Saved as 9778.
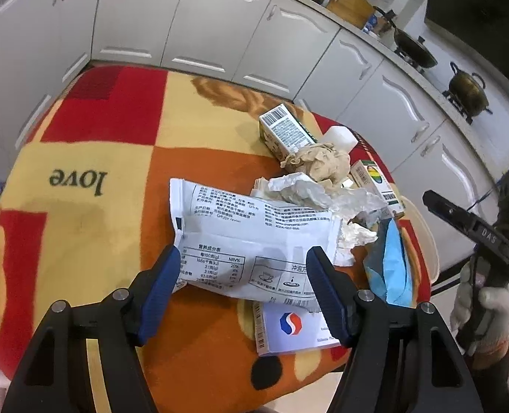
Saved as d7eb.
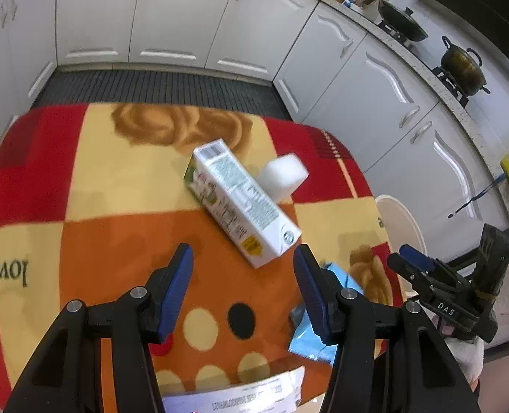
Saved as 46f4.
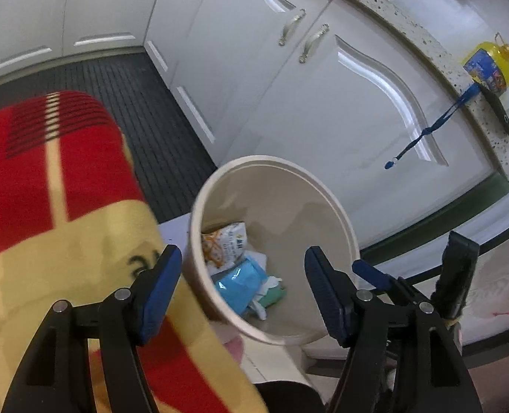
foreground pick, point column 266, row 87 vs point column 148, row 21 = point column 266, row 87
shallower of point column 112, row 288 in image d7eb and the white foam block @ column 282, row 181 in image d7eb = point column 112, row 288 in image d7eb
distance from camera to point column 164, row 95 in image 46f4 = 35.6 in
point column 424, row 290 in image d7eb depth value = 6.7 in
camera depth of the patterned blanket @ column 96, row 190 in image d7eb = 7.6 in
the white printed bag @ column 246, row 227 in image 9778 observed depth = 5.9 in
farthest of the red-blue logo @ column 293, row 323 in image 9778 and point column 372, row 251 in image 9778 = point column 372, row 251 in image 9778
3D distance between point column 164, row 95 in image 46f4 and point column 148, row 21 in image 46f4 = 19.5 in
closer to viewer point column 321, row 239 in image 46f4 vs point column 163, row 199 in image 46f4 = point column 321, row 239 in image 46f4
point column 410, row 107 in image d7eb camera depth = 23.8 in
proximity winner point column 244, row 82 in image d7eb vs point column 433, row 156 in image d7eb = point column 433, row 156 in image d7eb
